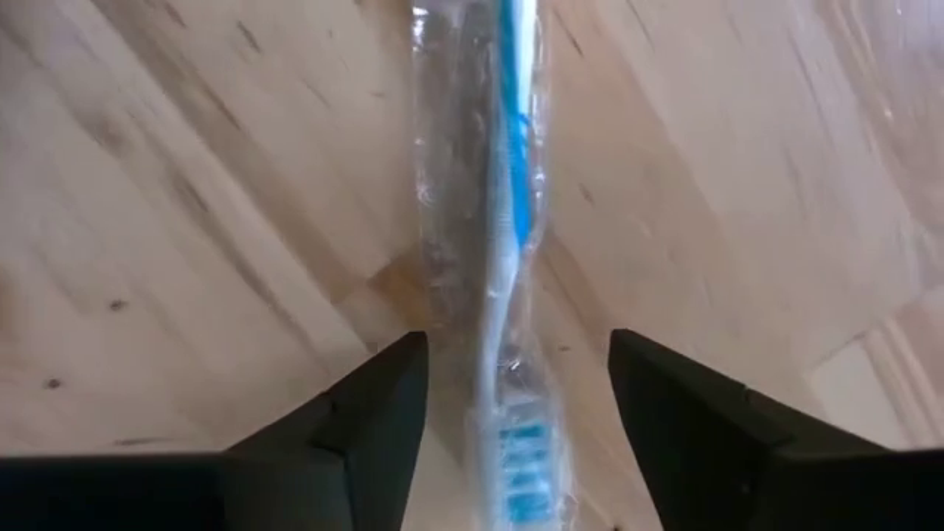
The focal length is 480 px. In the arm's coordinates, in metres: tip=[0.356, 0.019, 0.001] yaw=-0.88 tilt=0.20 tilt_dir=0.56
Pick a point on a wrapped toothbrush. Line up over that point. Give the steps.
Wrapped toothbrush: at (502, 221)
Spot straight below the gripper: (524, 335)
Gap right in the picture ≈ -0.006 m
Gap up in the picture ≈ 0.027 m
Picture right, in the arm's axes = (cos(yaw), sin(yaw)) = (cos(-0.88), sin(-0.88)) = (0.637, -0.771)
Picture up, in the arm's axes = (-sin(yaw), cos(yaw)) = (0.771, 0.637)
Move = gap right × picture right + gap up × picture up = -0.006 × (0.637, -0.771) + 0.027 × (0.771, 0.637) = (0.017, 0.022) m
Goal = tip + move = (0.356, 0.019) + (0.017, 0.022) = (0.373, 0.041) m
Length of the move = √(0.017² + 0.022²) = 0.028 m
Lined up before moving (within 0.02 m)? 0.028 ≥ 0.02, so no
